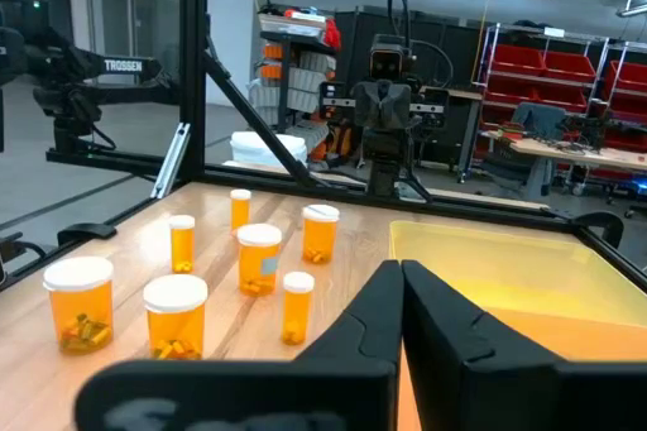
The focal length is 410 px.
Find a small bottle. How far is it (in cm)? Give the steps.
Pixel: (298, 281)
Edge pixels: (297, 344), (299, 272)
Size in the image = sqrt((299 - 297)**2 + (344 - 272)**2) = 72 px
Real size ~ 6.6 cm
Depth = focal length * real size / size in the image = 410 * 6.6 / 72 = 37.6 cm
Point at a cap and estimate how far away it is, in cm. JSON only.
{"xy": [76, 273], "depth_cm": 31.4}
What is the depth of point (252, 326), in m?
0.384
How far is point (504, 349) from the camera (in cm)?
6.0
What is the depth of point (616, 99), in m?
3.966
